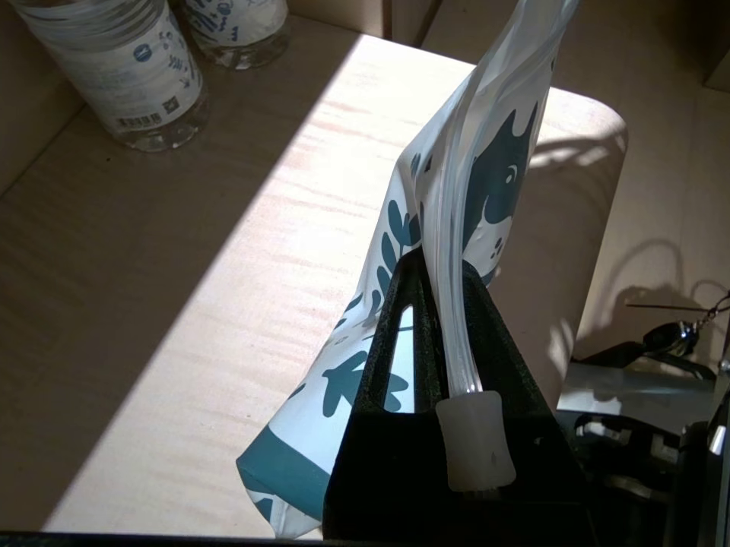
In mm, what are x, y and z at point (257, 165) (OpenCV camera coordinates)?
(-68, -69, 322)

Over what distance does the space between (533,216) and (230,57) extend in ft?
0.759

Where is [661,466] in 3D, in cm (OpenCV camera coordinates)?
(45.0, 29.4, 71.5)

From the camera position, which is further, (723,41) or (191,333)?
(723,41)

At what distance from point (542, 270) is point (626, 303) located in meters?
0.864

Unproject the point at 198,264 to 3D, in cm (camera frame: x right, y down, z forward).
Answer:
(-9.6, -0.5, 29.2)

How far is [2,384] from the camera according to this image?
0.871ft

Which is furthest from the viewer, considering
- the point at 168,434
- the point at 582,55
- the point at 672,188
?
the point at 582,55

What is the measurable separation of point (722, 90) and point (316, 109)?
135.5 centimetres

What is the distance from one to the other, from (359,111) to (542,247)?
0.153 m

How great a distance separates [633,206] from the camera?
110.3 cm

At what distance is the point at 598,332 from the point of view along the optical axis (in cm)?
99.2

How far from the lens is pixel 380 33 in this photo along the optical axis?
36.4 centimetres

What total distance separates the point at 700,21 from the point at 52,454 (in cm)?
175.1

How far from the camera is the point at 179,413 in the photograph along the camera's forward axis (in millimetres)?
256

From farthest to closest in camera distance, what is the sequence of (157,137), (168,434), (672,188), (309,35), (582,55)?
(582,55), (672,188), (309,35), (157,137), (168,434)

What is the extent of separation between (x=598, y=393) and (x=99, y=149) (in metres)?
0.701

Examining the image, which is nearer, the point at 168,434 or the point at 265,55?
the point at 168,434

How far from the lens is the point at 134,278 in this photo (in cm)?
29.0

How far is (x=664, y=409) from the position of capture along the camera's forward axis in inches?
27.34

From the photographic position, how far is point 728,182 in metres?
1.119

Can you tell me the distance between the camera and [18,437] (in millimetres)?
253

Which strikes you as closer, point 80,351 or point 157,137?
point 80,351
